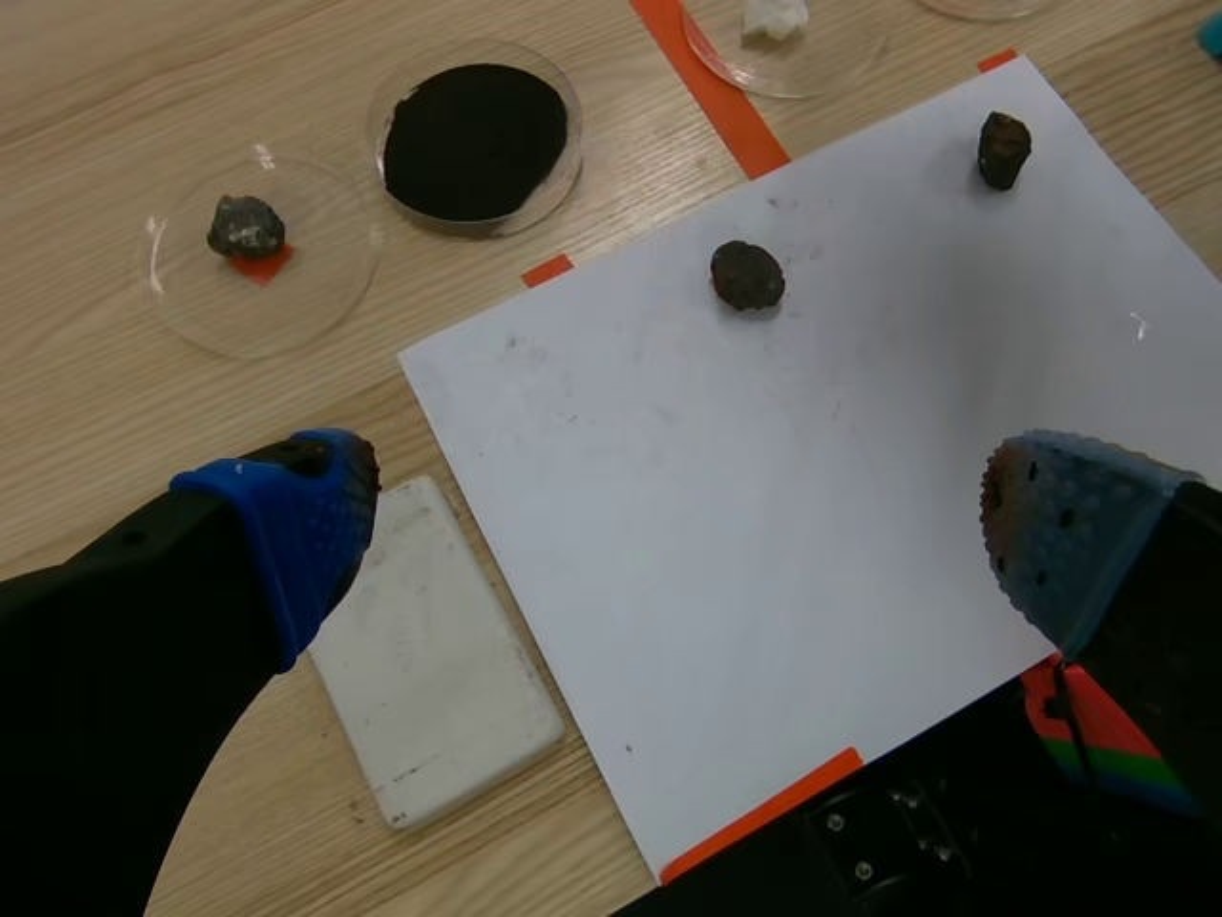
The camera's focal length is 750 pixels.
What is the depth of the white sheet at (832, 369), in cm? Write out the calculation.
Real size ≈ 21.1 cm
Endpoints: (742, 186), (990, 688)
Size in pixels = sqrt((990 - 742)^2 + (688 - 186)^2) = 560 px
Depth = focal length * real size / size in pixels = 750 * 21.1 / 560 = 28.3 cm
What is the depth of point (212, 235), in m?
0.287
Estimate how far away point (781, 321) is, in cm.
28.9
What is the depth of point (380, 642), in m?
0.240
